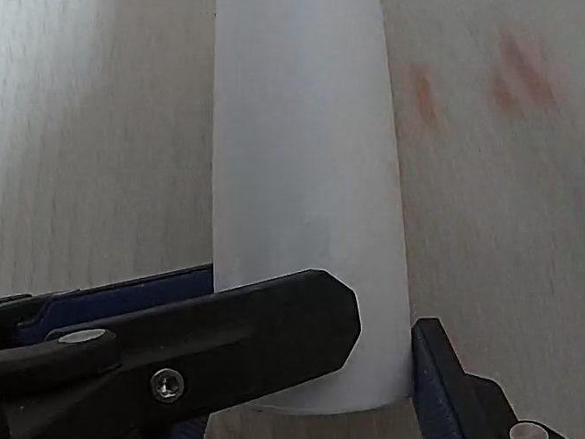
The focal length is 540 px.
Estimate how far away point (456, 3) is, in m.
0.142
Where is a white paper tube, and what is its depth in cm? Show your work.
Pixel: (306, 183)
Opposite edges: (212, 193), (399, 178)
Size in the image = √((399 - 212)² + (193 - 178)²) = 188 px
Actual size ≈ 4.2 cm
Depth = focal length · actual size / size in the image = 540 · 4.2 / 188 = 12.1 cm
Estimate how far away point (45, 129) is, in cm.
18.9
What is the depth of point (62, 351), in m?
0.065
